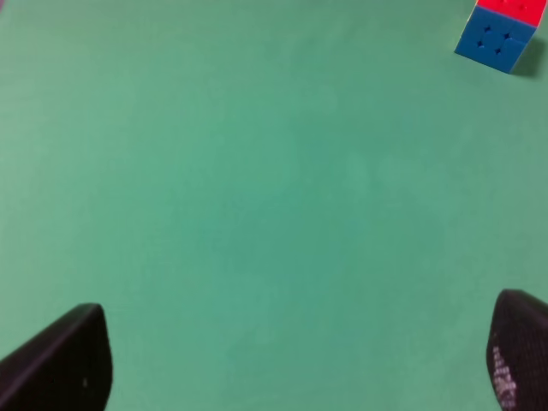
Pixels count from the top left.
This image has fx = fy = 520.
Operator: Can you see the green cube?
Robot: No.
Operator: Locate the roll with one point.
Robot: I don't see the roll anywhere in the frame.
